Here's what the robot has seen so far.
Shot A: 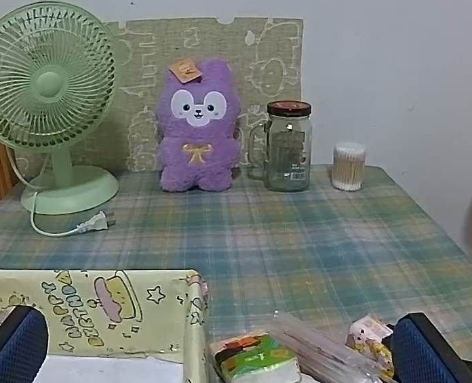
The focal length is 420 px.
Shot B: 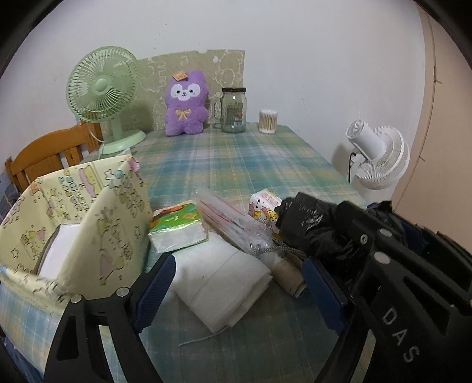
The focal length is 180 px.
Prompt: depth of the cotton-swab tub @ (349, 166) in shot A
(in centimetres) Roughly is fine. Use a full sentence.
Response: The picture puts the cotton-swab tub @ (349, 166) in shot A at a depth of 67 centimeters.

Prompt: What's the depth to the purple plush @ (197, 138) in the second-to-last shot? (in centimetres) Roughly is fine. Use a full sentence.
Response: Relative to the camera, the purple plush @ (197, 138) in the second-to-last shot sits at a depth of 65 centimeters.

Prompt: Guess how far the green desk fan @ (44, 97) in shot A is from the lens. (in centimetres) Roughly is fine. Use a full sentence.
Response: The green desk fan @ (44, 97) in shot A has a depth from the camera of 50 centimeters.

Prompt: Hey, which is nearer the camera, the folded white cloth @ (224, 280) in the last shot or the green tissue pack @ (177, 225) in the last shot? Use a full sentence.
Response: Comparing the folded white cloth @ (224, 280) in the last shot and the green tissue pack @ (177, 225) in the last shot, the smaller distance from the camera belongs to the folded white cloth.

